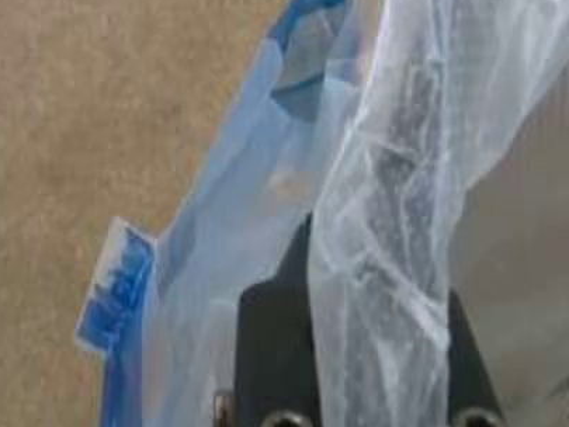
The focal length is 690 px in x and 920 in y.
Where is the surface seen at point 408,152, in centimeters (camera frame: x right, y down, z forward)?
(2.1, -0.7, 11.6)

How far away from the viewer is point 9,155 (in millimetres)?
509

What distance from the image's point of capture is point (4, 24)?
1.784ft

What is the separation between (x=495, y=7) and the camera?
0.12 m

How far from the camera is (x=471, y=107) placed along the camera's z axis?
120 mm

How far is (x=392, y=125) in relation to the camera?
0.12 meters

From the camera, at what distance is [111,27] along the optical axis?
574mm

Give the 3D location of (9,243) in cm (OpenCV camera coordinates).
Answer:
(-19.5, 1.7, 48.6)

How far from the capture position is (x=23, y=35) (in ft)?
1.79

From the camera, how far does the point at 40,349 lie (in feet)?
1.54

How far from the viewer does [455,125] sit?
0.12 metres
